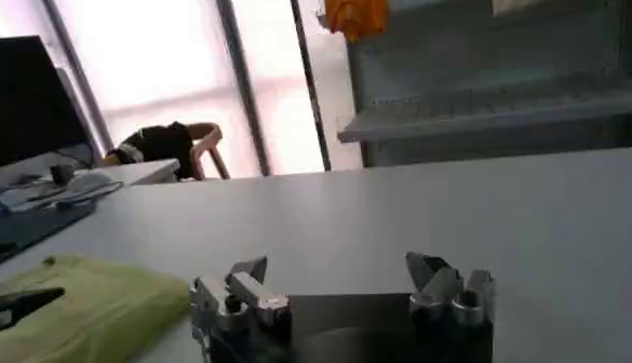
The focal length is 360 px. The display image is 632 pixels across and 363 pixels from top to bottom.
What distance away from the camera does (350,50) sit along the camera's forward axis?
1.438m

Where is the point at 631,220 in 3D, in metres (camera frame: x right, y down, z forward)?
(0.300, 0.037, 0.324)

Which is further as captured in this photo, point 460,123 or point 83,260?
point 460,123

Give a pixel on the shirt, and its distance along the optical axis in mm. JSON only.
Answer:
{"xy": [79, 308], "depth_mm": 337}

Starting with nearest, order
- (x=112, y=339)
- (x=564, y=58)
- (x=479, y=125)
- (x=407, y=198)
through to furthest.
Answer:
(x=112, y=339), (x=407, y=198), (x=479, y=125), (x=564, y=58)

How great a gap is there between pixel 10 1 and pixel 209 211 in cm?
272.6

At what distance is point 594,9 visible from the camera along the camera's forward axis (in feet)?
3.631

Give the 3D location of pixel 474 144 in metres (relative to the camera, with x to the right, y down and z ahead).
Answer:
(0.622, -0.145, 1.374)

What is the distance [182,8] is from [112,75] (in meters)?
0.715

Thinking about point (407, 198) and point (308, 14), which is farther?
point (308, 14)

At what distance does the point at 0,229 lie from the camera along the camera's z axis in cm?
71.3

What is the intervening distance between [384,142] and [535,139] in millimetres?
569

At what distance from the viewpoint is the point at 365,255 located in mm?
371

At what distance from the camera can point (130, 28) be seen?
2120mm

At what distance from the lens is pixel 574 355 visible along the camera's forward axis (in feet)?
0.696

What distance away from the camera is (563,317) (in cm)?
24.1

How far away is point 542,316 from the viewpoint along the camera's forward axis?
24.6cm

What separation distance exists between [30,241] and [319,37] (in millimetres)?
1415
